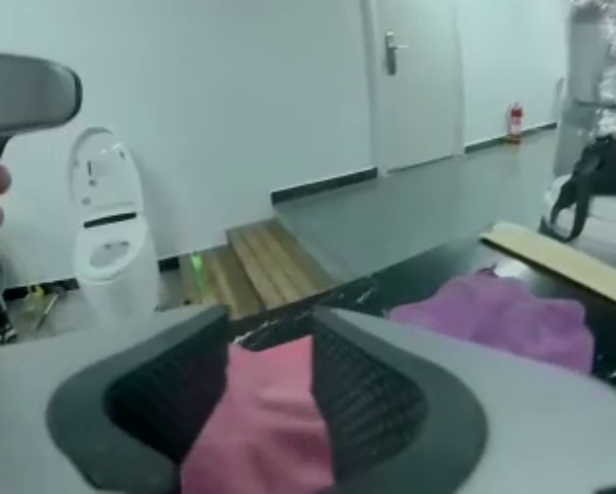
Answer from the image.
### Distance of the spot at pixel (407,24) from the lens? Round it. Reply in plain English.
1.9 m, roughly.

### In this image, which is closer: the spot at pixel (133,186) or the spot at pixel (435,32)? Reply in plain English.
Should be the spot at pixel (133,186).

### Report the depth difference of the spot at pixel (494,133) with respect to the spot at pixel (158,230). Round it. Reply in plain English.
1.1 m more distance.

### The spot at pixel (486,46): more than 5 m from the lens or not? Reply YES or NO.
NO

